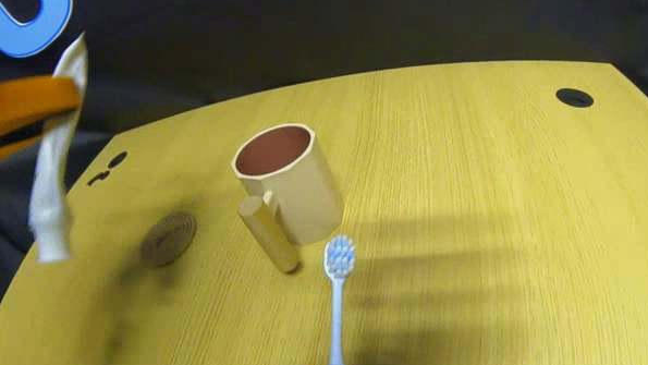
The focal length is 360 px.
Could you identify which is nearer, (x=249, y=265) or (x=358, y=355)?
(x=358, y=355)

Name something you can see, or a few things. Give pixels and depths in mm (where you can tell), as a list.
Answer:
- cup [286, 178]: 282 mm
- toothbrush [337, 314]
- coaster [168, 238]: 411 mm

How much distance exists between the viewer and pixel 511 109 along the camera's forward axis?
40.6 cm

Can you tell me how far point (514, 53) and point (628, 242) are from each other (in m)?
0.399

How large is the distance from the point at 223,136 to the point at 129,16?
31.2cm

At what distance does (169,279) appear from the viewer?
35.4 centimetres

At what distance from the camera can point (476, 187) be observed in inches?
12.75

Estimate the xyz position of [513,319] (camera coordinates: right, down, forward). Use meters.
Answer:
(0.142, 0.111, 0.213)

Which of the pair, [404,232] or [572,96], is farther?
[572,96]

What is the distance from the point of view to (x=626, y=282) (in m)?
0.194

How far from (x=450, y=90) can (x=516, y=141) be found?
158 mm

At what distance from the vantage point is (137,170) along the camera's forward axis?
0.601 meters

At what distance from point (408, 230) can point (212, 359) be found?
0.224 metres

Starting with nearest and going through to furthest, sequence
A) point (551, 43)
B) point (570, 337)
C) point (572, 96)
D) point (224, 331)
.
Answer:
1. point (570, 337)
2. point (224, 331)
3. point (572, 96)
4. point (551, 43)

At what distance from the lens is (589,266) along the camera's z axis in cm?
22.0

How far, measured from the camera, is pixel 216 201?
17.25 inches

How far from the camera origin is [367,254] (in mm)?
304

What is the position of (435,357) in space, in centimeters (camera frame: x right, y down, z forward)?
(8.1, 14.1, 21.2)
